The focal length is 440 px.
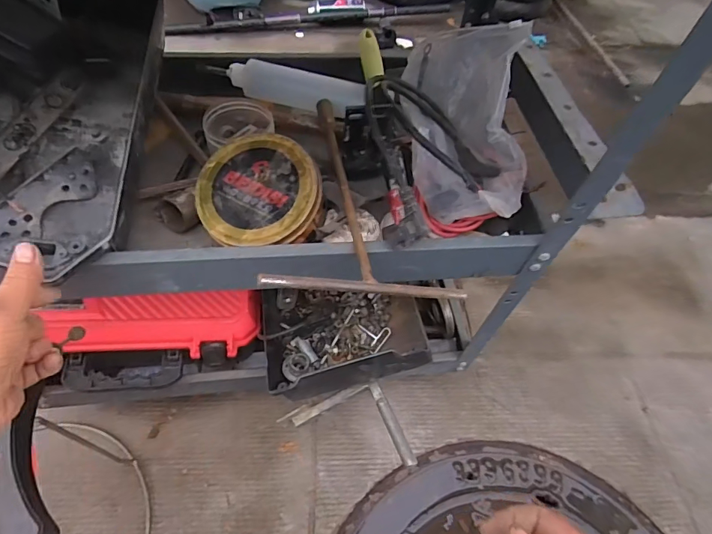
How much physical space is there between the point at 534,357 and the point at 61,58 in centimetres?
87.8

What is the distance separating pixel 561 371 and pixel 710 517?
299 millimetres

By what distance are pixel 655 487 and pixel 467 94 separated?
0.716 metres

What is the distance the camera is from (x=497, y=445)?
0.750m

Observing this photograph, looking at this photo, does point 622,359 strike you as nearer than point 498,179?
No

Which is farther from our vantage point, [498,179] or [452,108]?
[452,108]

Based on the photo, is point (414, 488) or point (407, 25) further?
point (407, 25)

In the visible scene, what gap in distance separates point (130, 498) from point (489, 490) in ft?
1.823

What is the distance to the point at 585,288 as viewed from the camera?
36.87 inches

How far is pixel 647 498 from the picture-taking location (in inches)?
28.86

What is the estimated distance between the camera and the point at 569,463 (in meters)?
0.746

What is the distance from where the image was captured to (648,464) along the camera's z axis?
30.27 inches

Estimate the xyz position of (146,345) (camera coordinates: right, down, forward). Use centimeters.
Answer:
(-28.2, 10.5, 58.5)

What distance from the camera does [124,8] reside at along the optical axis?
0.484 meters

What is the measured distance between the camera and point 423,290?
39.7cm

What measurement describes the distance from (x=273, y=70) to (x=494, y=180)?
13.01 inches

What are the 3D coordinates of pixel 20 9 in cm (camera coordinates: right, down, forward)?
(-35.4, -27.2, 44.9)

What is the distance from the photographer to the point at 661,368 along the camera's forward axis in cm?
88.6

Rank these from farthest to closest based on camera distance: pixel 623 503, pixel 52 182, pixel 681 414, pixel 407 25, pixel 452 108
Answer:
pixel 407 25 > pixel 681 414 > pixel 623 503 > pixel 452 108 > pixel 52 182

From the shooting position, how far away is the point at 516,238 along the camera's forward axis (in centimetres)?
44.3

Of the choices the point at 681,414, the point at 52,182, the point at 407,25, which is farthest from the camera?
the point at 407,25

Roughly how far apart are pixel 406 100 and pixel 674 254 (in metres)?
0.885

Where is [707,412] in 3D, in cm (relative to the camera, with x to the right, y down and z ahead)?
(66.7, 27.5, 84.8)
